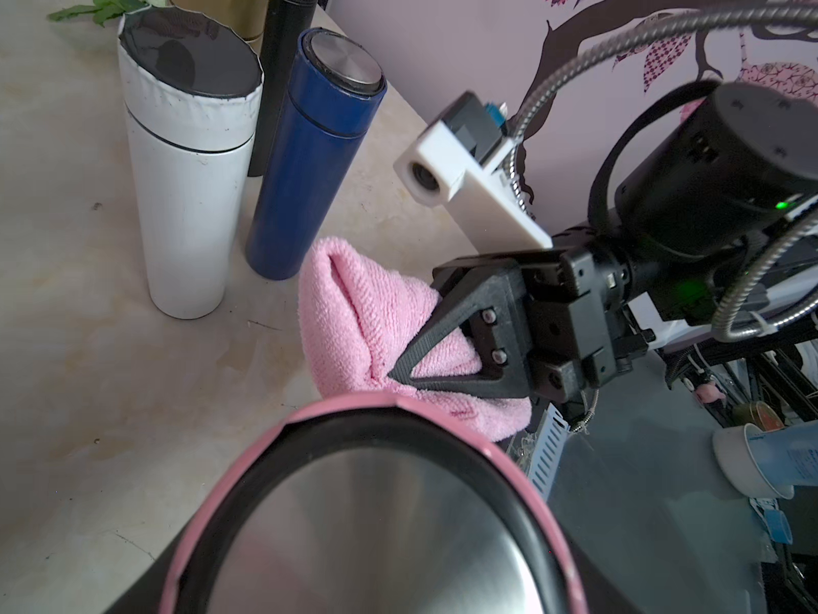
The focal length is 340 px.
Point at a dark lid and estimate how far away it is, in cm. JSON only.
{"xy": [191, 52], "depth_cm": 16.0}
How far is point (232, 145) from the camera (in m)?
0.180
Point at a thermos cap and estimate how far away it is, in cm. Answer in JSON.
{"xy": [337, 56], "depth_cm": 21.8}
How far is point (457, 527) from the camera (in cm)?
6.8
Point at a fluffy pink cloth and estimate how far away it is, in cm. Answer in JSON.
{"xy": [365, 308], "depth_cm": 15.0}
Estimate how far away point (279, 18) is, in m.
0.290
